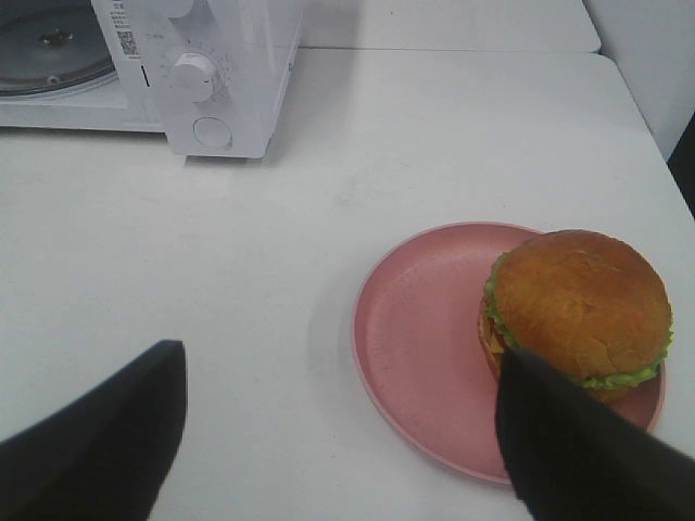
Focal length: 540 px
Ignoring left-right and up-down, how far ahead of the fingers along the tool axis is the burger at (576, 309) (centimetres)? 15.5
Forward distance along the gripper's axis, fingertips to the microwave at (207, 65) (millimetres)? 375
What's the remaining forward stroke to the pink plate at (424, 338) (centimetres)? 23.3
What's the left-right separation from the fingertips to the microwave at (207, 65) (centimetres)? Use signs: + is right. -10.8
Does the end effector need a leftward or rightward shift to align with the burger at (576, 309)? right
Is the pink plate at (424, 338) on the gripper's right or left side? right
